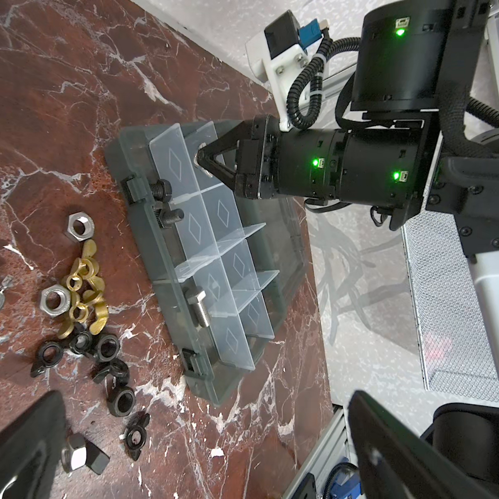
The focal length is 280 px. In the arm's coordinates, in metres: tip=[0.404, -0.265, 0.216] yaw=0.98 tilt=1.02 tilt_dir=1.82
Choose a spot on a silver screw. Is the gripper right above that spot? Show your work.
Silver screw: at (198, 309)
Where the gripper would land: (22, 356)
Error right in the picture ~ 0.185 m
Error up in the picture ~ 0.036 m
Picture right, in the arm's axes = (cos(yaw), sin(yaw)) = (cos(0.98), sin(0.98)) = (0.557, 0.830)
Picture up, in the arm's axes = (-sin(yaw), cos(yaw)) = (-0.830, 0.557)
Move = error right * picture right + error up * picture up = 0.185 * (0.557, 0.830) + 0.036 * (-0.830, 0.557) = (0.073, 0.174) m
Target = tip + move = (0.404, -0.265) + (0.073, 0.174) = (0.477, -0.091) m
Length of the move = sqrt(0.073**2 + 0.174**2) = 0.189 m
Lined up (within 0.02 m)? 0.189 >= 0.02, so no
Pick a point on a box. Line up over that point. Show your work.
Box: at (153, 258)
Where the gripper would land: (22, 356)
Error right in the picture ~ 0.103 m
Error up in the picture ~ 0.085 m
Picture right, in the arm's axes = (cos(yaw), sin(yaw)) = (cos(0.98), sin(0.98)) = (0.557, 0.830)
Picture up, in the arm's axes = (-sin(yaw), cos(yaw)) = (-0.830, 0.557)
Move = error right * picture right + error up * picture up = 0.103 * (0.557, 0.830) + 0.085 * (-0.830, 0.557) = (-0.013, 0.133) m
Target = tip + move = (0.404, -0.265) + (-0.013, 0.133) = (0.391, -0.132) m
Length of the move = sqrt((-0.013)**2 + 0.133**2) = 0.134 m
Lined up before the move (within 0.02 m)? 0.134 >= 0.02, so no
